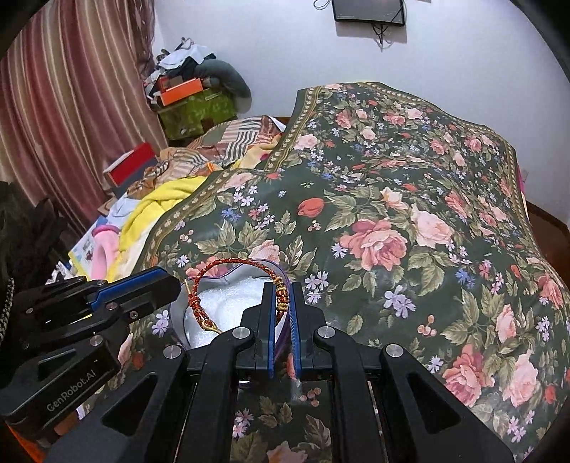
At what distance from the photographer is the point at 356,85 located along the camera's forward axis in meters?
0.510

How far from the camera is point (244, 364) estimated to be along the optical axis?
0.065 metres

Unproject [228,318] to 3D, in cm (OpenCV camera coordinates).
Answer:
(-3.6, 6.1, 15.3)

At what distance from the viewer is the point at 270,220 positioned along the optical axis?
230 millimetres

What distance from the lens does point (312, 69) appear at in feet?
3.454

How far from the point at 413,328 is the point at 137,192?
80.9cm

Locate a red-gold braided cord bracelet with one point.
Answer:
(232, 265)

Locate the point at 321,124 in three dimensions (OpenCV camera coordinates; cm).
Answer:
(9.9, -25.3, 45.0)

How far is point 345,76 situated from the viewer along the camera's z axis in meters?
1.004

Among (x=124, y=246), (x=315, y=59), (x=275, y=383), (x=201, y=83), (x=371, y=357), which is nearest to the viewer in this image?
(x=371, y=357)

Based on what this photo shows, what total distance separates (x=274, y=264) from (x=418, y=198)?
175mm

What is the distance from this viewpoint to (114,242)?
0.446m

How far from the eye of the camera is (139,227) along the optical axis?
353 mm

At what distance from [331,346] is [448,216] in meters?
0.232

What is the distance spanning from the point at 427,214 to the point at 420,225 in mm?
23

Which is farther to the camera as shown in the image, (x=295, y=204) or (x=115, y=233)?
(x=115, y=233)

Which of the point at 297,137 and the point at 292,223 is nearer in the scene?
the point at 292,223

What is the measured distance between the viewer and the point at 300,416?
113 millimetres
